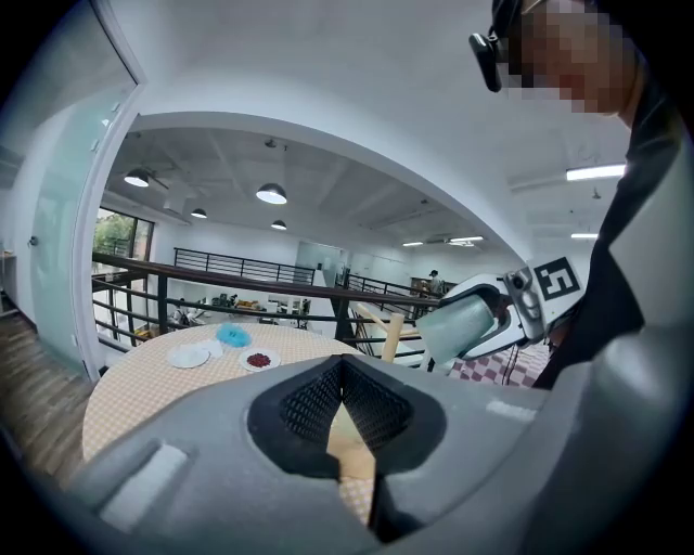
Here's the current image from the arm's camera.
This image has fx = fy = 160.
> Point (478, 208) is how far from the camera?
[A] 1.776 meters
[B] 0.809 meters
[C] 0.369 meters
[A]
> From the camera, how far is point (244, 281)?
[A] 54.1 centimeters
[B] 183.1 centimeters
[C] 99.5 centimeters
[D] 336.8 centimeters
[C]
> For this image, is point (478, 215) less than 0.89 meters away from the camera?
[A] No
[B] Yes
[A]
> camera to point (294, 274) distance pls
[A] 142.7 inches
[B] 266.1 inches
[B]
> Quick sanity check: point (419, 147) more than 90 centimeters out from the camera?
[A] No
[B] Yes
[B]
